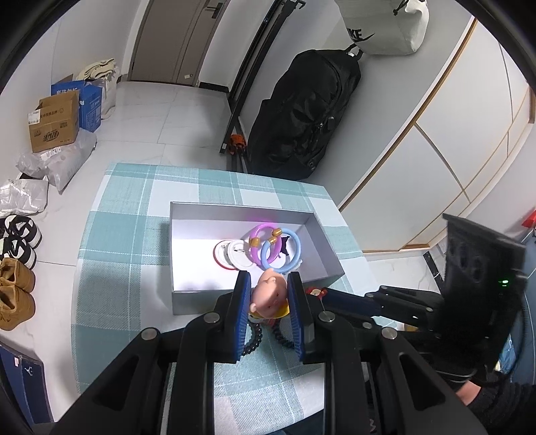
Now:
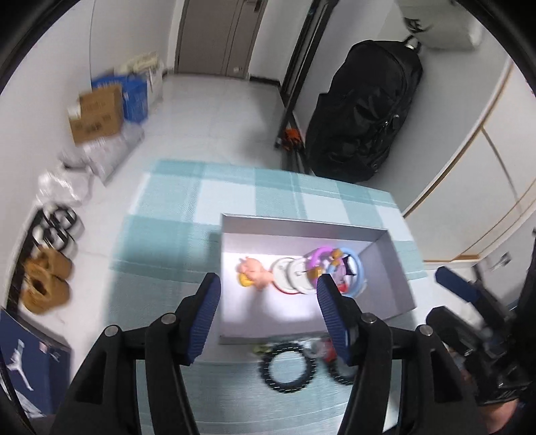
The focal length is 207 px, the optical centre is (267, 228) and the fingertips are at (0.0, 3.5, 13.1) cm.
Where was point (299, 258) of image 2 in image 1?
[238, 241]
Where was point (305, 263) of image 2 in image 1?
[243, 244]
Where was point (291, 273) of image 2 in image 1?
[230, 252]
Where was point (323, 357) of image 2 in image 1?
[266, 323]
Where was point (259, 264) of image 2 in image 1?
[203, 246]
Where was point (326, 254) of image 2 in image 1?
[261, 233]
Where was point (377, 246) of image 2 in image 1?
[306, 227]
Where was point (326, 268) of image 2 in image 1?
[261, 246]
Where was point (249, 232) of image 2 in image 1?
[194, 218]
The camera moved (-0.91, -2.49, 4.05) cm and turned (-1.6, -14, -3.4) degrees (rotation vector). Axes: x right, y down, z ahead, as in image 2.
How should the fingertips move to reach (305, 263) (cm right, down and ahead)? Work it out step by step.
Same point in image 1: (243, 244)
Lens distortion: small
Corrected for the turn = (243, 244) rotated by (1.6, 14, 3.4) degrees = (293, 238)
Shift in y = 238 - 263 = -25 px
Pixels from centre = 238 - 228 = 10 px
Depth = (focal length * move down - pixels from centre * move ahead) / shift = (207 * (-2.49) - 10 * 4.05) / (-25) = (-515.43 - 40.5) / (-25) = -555.93 / (-25) = 22.2 cm
Right of the camera ≈ 4.2 cm
Down from the camera ≈ 3.9 cm
From the fingertips = (right, down, depth) - fingertips = (4.2, 3.9, 22.2) - (0.0, 3.5, 13.1) = (4.2, 0.4, 9.1) cm
Is that point where the fingertips would close? no
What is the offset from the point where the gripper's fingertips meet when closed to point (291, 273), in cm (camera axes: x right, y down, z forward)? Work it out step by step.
Same point in image 1: (230, 252)
Lens distortion: small
Corrected for the turn = (230, 252) rotated by (1.6, 14, 3.4) degrees = (280, 245)
Shift in y = 245 - 273 = -28 px
Pixels from centre = 245 - 228 = 17 px
Depth = (focal length * move down - pixels from centre * move ahead) / shift = (207 * (-2.49) - 17 * 4.05) / (-28) = (-515.43 - 68.85) / (-28) = -584.28 / (-28) = 20.9 cm
Right of the camera = (x - centre x) * depth / focal length = (291 - 267) * 20.9 / 207 = 2.4 cm
Down from the camera = (y - centre y) * depth / focal length = (273 - 228) * 20.9 / 207 = 4.5 cm
From the fingertips = (right, down, depth) - fingertips = (2.4, 4.5, 20.9) - (0.0, 3.5, 13.1) = (2.4, 1.0, 7.8) cm
Is that point where the fingertips would close? no
